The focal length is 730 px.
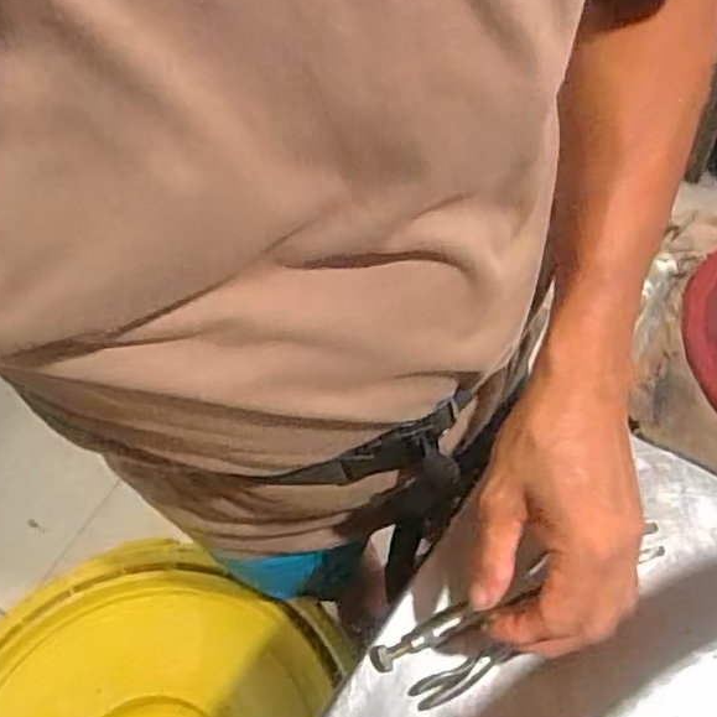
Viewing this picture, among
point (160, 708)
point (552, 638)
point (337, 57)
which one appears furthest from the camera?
point (160, 708)

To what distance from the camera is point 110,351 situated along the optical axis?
27.5cm

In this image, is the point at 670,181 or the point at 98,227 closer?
the point at 98,227

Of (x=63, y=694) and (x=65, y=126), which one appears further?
(x=63, y=694)

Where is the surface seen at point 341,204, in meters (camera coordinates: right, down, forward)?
(-0.005, -0.051, 0.249)

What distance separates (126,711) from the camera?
0.709 meters

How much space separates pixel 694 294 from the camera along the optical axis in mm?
502

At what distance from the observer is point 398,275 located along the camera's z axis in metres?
0.290

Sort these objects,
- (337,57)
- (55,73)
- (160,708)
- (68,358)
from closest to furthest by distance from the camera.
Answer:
(55,73) → (337,57) → (68,358) → (160,708)

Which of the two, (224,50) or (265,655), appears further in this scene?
(265,655)

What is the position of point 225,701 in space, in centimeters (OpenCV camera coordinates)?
(-12.4, 33.1, 70.1)

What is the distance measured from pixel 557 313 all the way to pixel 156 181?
212 mm

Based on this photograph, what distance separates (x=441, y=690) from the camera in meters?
0.406

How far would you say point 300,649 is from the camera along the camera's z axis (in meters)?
0.698

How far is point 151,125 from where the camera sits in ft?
0.664

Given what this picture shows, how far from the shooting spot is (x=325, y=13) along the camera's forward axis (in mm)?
198

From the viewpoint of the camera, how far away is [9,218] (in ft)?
0.657

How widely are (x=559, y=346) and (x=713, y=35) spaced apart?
0.170m

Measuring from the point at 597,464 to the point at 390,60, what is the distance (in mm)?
210

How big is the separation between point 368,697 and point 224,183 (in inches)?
12.50

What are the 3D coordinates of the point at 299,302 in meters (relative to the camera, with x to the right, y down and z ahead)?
(-0.021, -0.021, 0.283)

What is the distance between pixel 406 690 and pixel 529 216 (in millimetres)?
276

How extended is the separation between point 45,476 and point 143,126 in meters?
1.314
